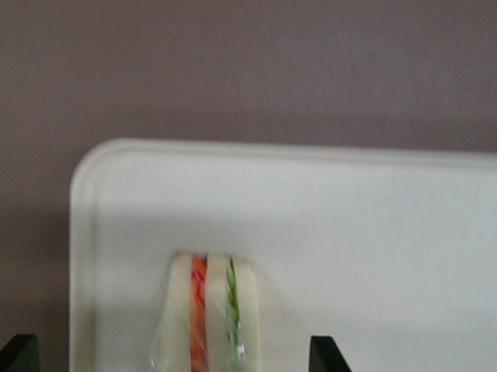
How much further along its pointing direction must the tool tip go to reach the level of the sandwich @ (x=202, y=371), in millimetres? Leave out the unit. 93
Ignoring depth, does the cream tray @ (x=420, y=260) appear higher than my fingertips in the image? Yes
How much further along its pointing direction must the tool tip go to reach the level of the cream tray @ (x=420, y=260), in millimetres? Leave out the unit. 101
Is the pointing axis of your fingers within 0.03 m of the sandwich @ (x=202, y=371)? No
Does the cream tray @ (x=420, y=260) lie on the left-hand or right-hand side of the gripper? right
